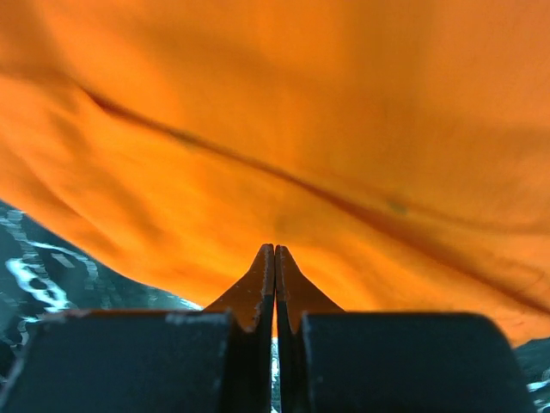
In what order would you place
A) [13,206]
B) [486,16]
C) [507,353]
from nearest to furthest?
[507,353] < [486,16] < [13,206]

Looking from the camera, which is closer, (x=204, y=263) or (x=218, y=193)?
(x=218, y=193)

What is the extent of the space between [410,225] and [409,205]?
11 millimetres

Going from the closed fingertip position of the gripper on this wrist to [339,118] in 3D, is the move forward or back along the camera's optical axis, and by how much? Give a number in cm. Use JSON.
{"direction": "back", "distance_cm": 2.1}

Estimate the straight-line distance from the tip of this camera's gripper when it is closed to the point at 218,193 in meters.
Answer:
0.04

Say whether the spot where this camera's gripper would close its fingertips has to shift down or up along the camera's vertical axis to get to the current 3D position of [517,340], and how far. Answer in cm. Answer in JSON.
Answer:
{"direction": "down", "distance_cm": 4.9}

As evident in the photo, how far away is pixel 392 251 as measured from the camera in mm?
155

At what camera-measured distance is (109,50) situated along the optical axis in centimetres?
12.6

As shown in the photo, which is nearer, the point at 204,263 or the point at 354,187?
the point at 354,187

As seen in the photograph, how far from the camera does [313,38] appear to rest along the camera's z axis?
0.371 feet

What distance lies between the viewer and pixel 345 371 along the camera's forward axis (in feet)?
0.10

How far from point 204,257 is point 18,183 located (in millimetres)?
101

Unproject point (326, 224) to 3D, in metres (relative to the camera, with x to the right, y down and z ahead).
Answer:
(0.022, 0.007, 0.154)

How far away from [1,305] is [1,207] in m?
0.09

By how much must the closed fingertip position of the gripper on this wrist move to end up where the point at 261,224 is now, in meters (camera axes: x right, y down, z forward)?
(-0.006, -0.013, 0.010)

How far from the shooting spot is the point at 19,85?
138 millimetres

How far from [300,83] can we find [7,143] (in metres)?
0.14

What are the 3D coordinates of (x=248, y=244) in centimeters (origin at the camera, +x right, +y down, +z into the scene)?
(-1.5, 1.7, 16.6)

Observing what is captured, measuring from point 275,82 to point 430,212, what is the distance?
8.3cm

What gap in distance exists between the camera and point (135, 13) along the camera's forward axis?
0.12m

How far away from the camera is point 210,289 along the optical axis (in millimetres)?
189

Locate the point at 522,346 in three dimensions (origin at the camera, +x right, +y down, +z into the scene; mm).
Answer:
(132, 74, 180)

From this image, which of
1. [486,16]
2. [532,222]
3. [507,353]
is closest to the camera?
[507,353]

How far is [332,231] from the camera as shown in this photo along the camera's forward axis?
0.510 feet

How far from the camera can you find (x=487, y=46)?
106mm

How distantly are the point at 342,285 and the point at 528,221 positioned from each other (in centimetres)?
8.5

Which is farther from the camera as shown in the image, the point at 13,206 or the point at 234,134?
the point at 13,206
